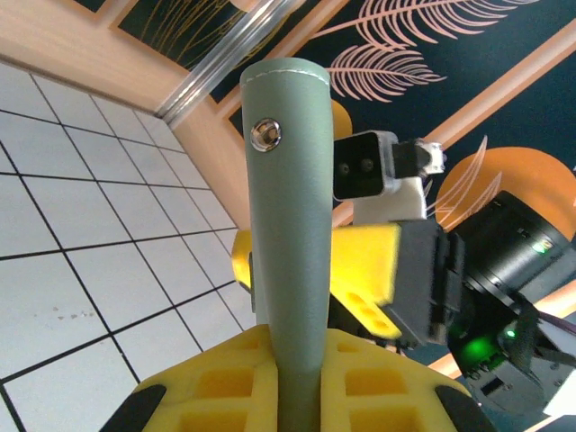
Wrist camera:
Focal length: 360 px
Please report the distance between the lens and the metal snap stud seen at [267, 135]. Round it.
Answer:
7 cm
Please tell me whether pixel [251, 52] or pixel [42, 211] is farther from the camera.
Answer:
pixel [251, 52]
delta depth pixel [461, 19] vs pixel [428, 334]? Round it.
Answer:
46 cm
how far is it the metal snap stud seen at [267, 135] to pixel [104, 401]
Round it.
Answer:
32 cm
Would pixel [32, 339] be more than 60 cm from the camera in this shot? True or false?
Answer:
false
